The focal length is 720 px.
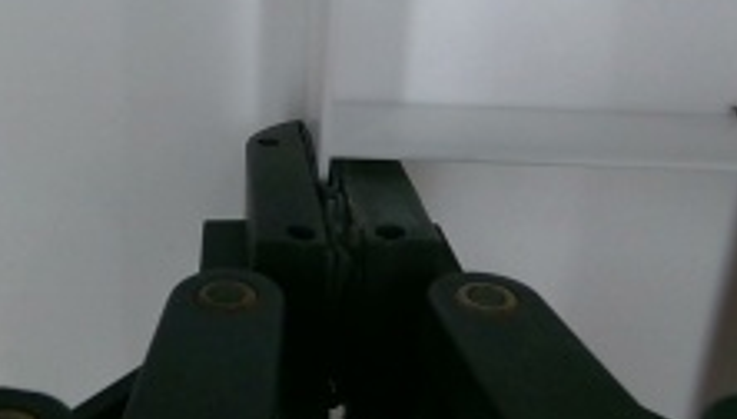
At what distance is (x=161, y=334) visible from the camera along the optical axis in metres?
0.068

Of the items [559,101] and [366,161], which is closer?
[366,161]

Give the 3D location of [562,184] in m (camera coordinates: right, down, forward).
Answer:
(0.044, -0.006, 0.175)

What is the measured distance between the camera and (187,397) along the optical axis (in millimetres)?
60

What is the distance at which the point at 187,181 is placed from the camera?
0.552ft

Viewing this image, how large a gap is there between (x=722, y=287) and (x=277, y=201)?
134 mm

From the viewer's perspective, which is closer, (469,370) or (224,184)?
(469,370)

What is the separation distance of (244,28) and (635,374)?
12.8 cm

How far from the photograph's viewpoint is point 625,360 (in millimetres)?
193

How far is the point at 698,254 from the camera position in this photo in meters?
0.185

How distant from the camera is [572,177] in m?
0.175

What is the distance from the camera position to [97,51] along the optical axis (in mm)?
156

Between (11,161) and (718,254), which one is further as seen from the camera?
(718,254)

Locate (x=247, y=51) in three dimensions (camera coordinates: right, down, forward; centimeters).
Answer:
(-2.8, -3.6, 15.9)

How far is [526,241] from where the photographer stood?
0.179 meters

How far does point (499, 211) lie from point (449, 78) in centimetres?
3.4

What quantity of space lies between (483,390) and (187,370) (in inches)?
1.00
